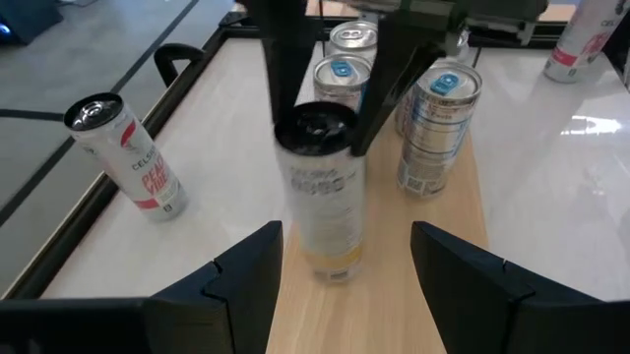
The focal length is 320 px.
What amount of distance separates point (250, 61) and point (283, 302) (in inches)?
19.59

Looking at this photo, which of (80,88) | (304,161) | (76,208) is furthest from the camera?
(80,88)

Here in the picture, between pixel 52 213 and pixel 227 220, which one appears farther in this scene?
pixel 52 213

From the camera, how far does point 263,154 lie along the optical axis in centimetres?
47.6

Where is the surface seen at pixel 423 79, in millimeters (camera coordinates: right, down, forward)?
(87, -83, 260)

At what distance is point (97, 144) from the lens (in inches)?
11.48

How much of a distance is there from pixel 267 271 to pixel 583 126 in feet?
1.859

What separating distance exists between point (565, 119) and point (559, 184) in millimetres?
137

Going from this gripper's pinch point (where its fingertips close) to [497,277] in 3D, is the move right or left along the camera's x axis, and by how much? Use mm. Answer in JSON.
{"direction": "right", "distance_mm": 27}

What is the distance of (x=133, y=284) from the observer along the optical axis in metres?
0.359

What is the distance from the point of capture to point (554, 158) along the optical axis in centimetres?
43.1

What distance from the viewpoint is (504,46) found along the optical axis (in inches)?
24.16

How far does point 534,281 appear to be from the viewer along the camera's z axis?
0.213ft

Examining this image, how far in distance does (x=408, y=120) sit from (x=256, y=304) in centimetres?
25.2

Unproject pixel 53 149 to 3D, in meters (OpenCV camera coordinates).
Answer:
(-1.261, -0.144, 1.501)

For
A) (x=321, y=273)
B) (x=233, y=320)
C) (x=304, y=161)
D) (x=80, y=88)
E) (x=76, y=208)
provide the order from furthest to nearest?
(x=80, y=88)
(x=76, y=208)
(x=321, y=273)
(x=304, y=161)
(x=233, y=320)

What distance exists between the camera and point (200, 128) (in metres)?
0.517

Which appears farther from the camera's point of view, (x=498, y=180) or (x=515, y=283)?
(x=498, y=180)

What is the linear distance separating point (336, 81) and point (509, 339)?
0.238m

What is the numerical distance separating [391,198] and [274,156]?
0.621ft

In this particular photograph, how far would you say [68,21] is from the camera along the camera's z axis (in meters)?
2.352

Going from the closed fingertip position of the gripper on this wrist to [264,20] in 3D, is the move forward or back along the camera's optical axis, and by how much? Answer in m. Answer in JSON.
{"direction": "forward", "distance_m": 0.083}

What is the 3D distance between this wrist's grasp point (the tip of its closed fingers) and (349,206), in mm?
119

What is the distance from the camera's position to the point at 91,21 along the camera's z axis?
7.659 feet

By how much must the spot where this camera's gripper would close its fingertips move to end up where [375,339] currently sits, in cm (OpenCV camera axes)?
(4.0, 12.1, 16.8)

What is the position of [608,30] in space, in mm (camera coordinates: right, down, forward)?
(417, -214, 454)

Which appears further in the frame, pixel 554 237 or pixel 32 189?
pixel 32 189
